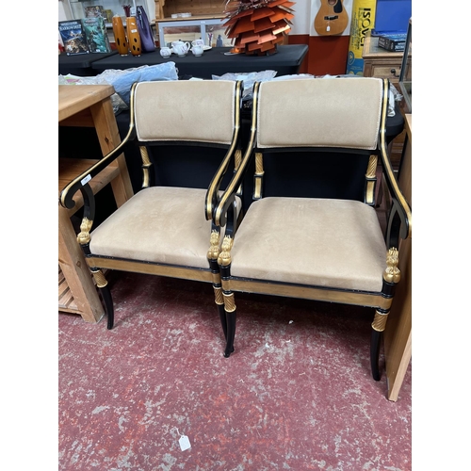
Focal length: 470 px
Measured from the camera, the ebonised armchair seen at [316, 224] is 5.2 feet away.
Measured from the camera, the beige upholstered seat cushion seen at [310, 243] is 5.0 feet away.
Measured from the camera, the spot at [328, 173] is 6.2 feet away.
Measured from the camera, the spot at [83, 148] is 7.1 feet away.
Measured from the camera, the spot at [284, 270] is 4.8 feet away.
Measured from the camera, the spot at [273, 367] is 5.6 feet away.
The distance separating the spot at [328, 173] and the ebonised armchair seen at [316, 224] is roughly 1.2 feet.
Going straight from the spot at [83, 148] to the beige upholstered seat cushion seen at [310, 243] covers 4.0 feet.
